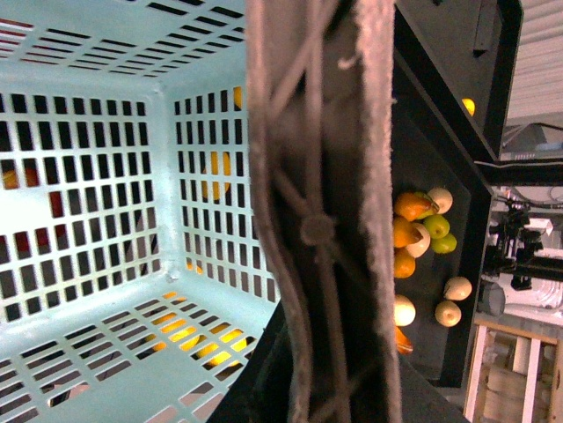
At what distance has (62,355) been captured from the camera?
26.5 cm

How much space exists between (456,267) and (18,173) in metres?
1.321

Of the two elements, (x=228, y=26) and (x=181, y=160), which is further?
(x=181, y=160)

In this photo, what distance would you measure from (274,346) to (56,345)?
27.5 centimetres

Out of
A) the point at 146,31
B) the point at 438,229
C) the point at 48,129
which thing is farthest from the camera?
the point at 438,229

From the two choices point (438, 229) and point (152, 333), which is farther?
point (438, 229)

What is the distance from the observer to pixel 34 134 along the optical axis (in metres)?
0.255

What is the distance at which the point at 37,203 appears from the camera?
0.264 meters

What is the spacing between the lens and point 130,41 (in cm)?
21.8

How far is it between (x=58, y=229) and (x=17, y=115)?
97 millimetres

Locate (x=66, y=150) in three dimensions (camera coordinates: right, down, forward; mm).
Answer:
(-168, -51, 272)

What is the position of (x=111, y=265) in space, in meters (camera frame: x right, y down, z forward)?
(-0.157, 0.046, 0.324)

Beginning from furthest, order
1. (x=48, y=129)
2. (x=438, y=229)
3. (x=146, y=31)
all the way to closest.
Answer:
1. (x=438, y=229)
2. (x=48, y=129)
3. (x=146, y=31)

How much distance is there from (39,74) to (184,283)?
214 mm

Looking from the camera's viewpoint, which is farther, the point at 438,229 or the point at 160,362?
the point at 438,229

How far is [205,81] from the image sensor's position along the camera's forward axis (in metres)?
0.284

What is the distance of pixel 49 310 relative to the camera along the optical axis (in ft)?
0.951

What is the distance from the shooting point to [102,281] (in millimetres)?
317

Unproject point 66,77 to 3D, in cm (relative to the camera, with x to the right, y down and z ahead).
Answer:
(-16.1, -10.3, 26.0)

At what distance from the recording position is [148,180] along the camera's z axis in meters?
0.341

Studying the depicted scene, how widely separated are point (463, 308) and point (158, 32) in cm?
132.9

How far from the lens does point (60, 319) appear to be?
0.295 meters

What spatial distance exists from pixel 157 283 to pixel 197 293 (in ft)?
0.143
